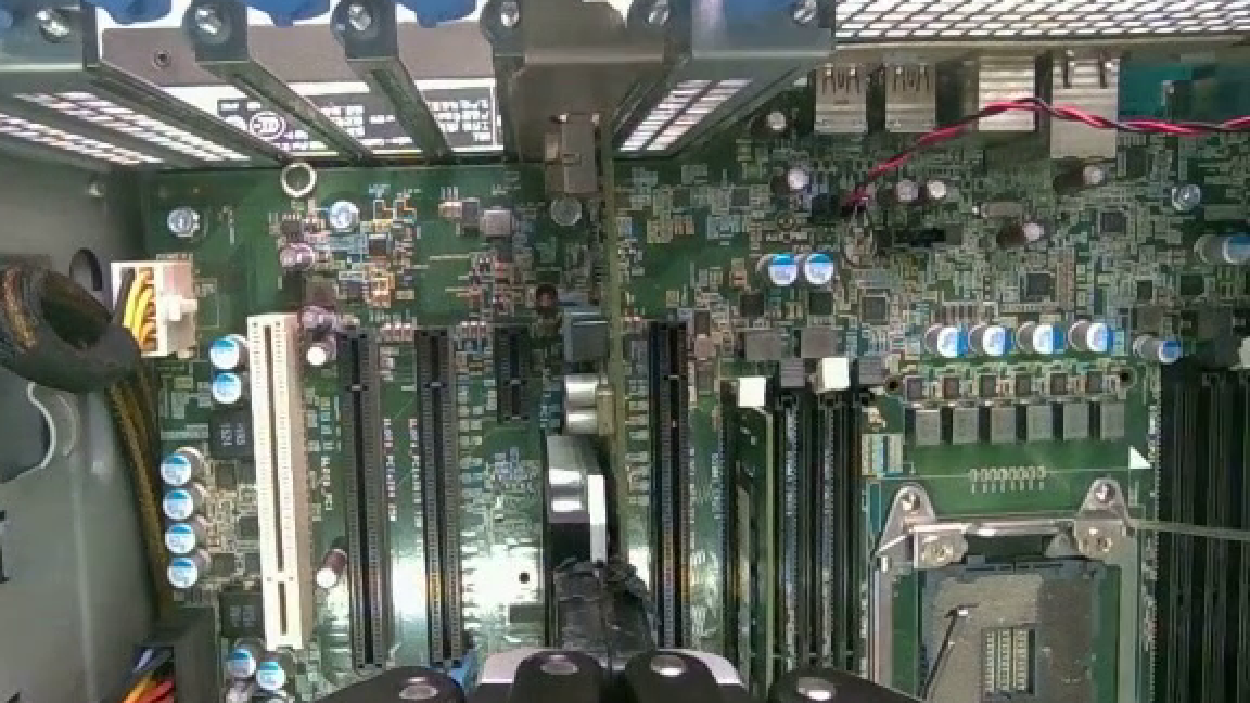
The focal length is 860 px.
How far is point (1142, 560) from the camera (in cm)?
23.8
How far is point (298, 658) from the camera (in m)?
0.23
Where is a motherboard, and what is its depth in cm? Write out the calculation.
Location: (866, 415)
Edges: (162, 425), (1160, 456)
Span in pixels = sqrt((1160 - 162)^2 + (456 - 425)^2) = 998 px
Physical span ≈ 27.5 cm
Distance = focal length * physical span / span in pixels = 860 * 27.5 / 998 = 23.7 cm
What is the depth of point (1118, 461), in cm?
23.7
